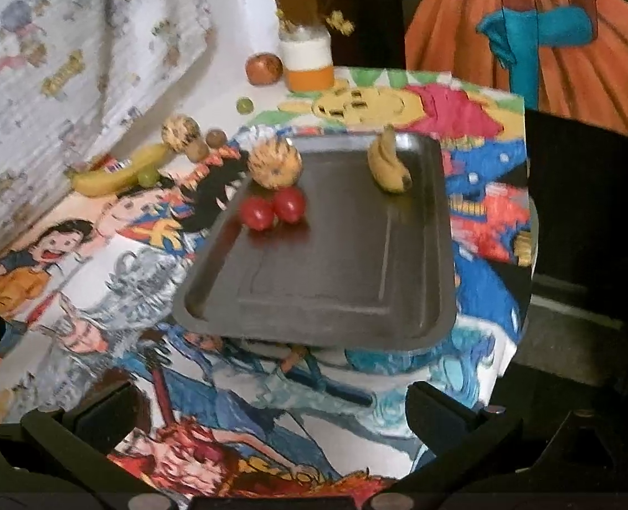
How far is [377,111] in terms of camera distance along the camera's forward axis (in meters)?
0.577

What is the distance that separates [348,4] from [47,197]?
2.246 ft

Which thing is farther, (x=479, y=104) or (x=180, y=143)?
(x=479, y=104)

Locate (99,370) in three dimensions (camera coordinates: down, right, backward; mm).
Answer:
(83, -156, -266)

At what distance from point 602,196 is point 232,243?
913mm

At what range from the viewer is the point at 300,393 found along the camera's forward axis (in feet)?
0.829

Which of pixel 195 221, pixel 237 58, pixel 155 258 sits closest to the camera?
pixel 155 258

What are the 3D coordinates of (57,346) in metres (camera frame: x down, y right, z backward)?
(0.073, -0.207, -0.285)

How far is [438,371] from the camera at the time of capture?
0.814ft

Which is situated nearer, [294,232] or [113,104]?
[294,232]

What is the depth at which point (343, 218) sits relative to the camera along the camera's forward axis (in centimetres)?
38.1

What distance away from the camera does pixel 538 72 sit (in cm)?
72.8

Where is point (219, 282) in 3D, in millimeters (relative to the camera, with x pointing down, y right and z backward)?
(22, -77, -334)

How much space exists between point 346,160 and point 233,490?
35.9 centimetres

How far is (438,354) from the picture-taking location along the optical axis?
25.6cm

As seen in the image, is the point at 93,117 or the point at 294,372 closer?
the point at 294,372

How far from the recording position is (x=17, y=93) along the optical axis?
1.104 ft

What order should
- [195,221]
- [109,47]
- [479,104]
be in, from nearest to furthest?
[195,221]
[109,47]
[479,104]

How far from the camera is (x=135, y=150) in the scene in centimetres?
55.4

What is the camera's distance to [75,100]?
0.409 meters

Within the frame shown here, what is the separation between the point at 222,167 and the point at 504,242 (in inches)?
12.80

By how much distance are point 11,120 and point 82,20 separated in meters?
0.150

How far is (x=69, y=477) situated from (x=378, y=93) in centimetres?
65.5
